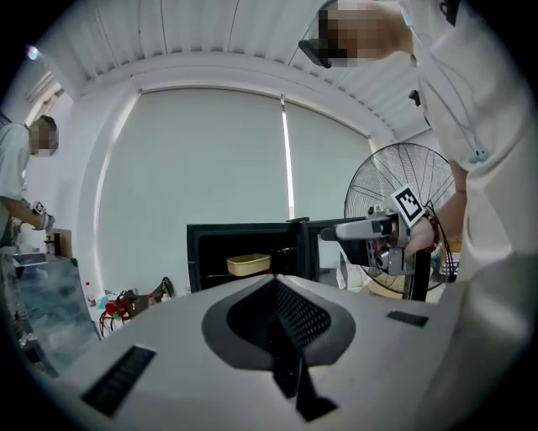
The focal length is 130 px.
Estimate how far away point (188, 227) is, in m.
0.321
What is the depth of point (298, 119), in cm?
124.2
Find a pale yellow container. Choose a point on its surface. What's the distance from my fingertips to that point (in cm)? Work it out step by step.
Where the fingertips would meet: pixel (279, 272), depth ≈ 11.0 cm
Pale yellow container: pixel (248, 264), depth ≈ 39.7 cm
Forward = object depth - fingertip depth = 39.7 - 11.0 = 28.7 cm
Right of the fingertips ≈ -8.0 cm
Down from the fingertips ≈ 11.3 cm
Distance = √(forward² + right² + down²) = √(28.7² + (-8.0)² + 11.3²) = 31.9 cm
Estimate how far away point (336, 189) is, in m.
1.304
